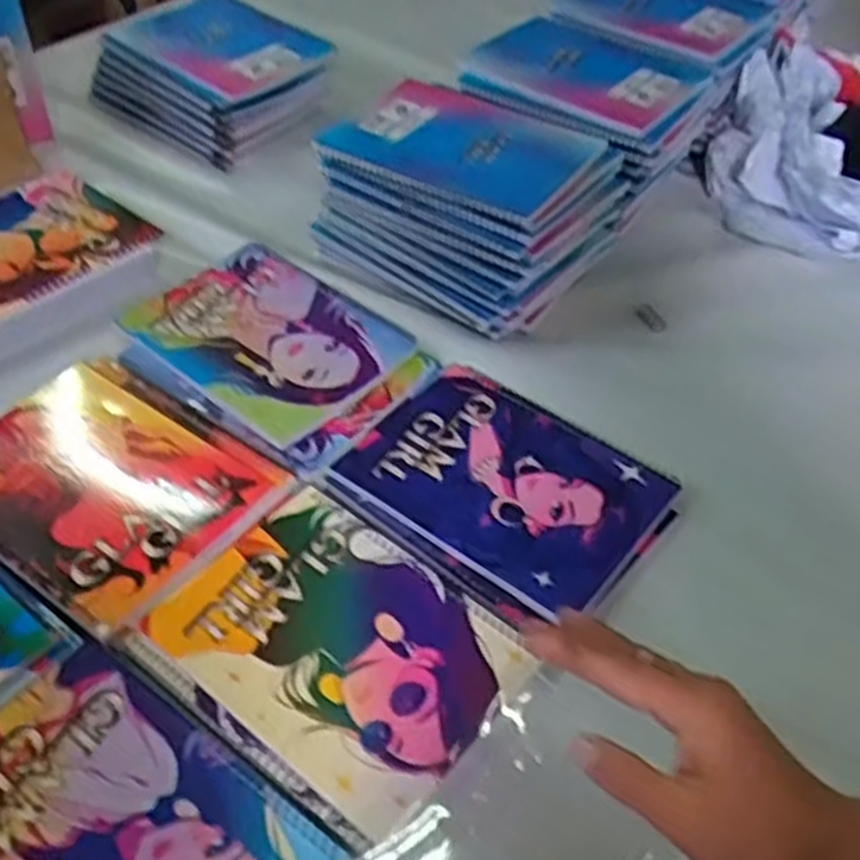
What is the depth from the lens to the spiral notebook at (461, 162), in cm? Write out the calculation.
Edges: (336, 125), (566, 203)
Physical span across the view ≈ 19.8 cm
Span in pixels = √((566 - 336)² + (203 - 125)²) = 243 px
Focal length ≈ 900 px
Depth = focal length × physical span / span in pixels = 900 × 19.8 / 243 = 73.3 cm
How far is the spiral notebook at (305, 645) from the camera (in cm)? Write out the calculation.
Edges: (216, 556), (458, 759)
Physical span across the view ≈ 18.7 cm
Span in pixels = √((458 - 216)² + (759 - 556)²) = 316 px
Depth = focal length × physical span / span in pixels = 900 × 18.7 / 316 = 53.3 cm
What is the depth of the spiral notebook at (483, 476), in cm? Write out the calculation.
Edges: (377, 423), (629, 565)
Physical span across the view ≈ 19.9 cm
Span in pixels = √((629 - 377)² + (565 - 423)²) = 289 px
Depth = focal length × physical span / span in pixels = 900 × 19.9 / 289 = 62.0 cm
